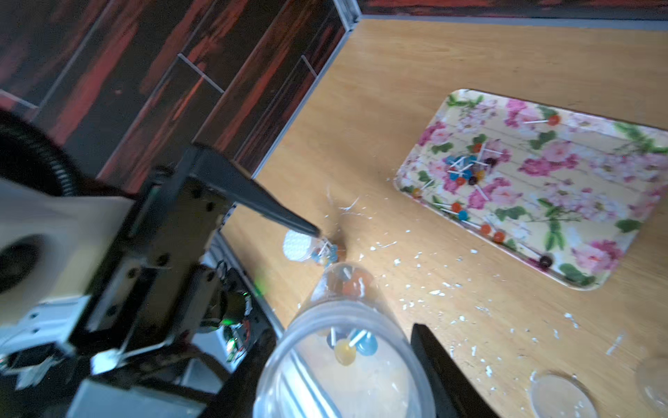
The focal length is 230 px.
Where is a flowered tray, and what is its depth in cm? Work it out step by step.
Position in the image: (550, 180)
Edges: (495, 244), (571, 111)
Span in pixels = √((571 − 495)² + (244 − 111)²) = 153 px
Real span ≈ 21.4 cm
Distance = focal length × real span / span in pixels = 230 × 21.4 / 153 = 32.2 cm
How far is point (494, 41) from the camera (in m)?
0.45
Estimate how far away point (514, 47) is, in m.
0.42
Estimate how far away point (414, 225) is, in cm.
40.6
